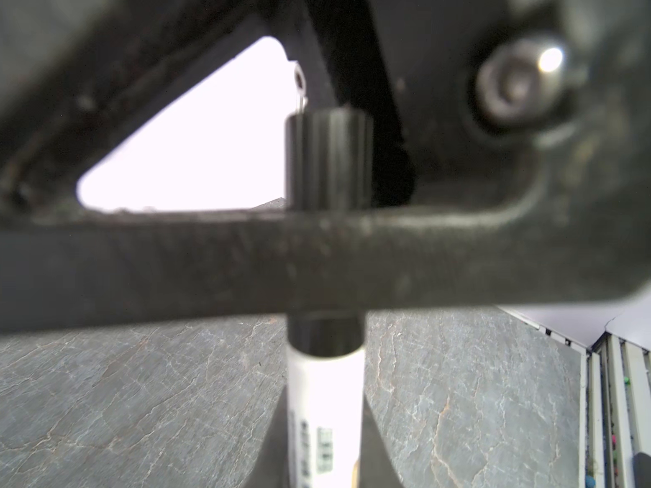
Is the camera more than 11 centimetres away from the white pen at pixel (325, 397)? no
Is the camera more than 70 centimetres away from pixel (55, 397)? no
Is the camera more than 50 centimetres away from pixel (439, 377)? no
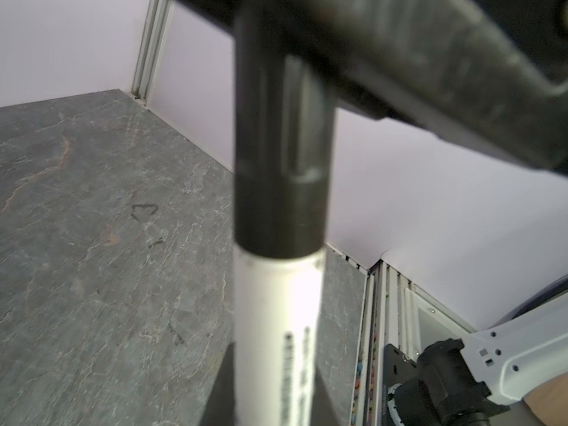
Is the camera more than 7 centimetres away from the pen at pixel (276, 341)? no
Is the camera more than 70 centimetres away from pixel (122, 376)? no
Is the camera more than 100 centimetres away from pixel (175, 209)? no
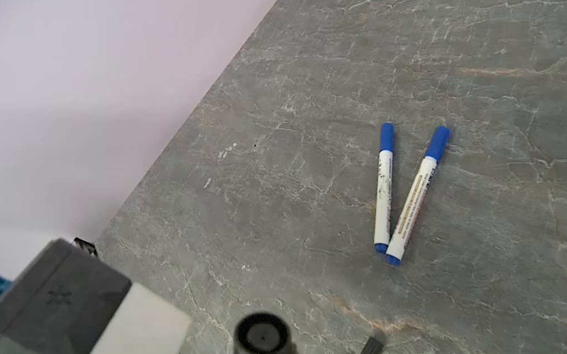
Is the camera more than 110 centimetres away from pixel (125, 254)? no
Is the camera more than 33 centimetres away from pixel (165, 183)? yes
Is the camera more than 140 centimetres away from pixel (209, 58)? no
